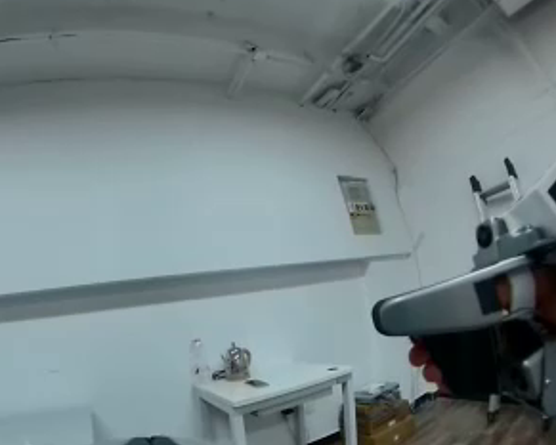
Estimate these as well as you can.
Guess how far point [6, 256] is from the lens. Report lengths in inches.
45.2 in
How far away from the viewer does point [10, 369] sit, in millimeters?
1009 mm
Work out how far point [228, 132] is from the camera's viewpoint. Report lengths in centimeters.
238.8 cm
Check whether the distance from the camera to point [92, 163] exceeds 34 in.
Yes
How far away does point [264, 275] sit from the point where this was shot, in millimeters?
2237 mm
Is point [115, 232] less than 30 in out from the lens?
No
